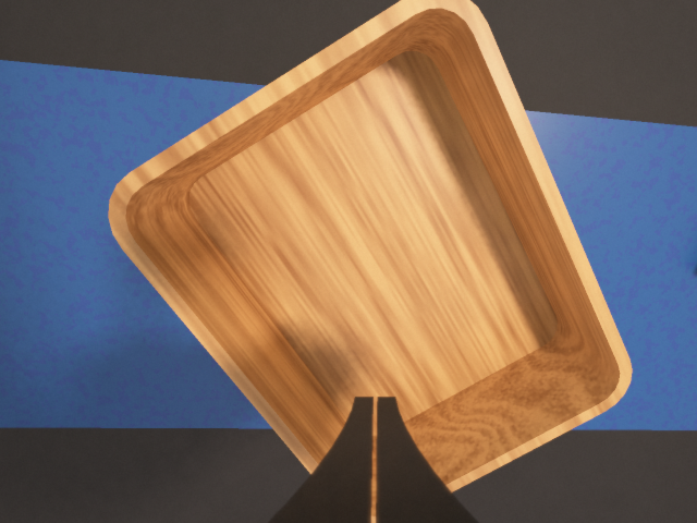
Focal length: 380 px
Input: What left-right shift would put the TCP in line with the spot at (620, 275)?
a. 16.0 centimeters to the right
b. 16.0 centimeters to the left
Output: a
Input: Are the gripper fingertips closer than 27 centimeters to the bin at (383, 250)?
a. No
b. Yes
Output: b
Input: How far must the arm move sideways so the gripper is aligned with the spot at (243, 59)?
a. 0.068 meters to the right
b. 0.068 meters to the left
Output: b
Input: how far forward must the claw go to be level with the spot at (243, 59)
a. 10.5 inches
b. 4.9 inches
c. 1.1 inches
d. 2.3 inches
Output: b
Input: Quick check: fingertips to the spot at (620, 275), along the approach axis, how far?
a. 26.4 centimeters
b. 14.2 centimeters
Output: b
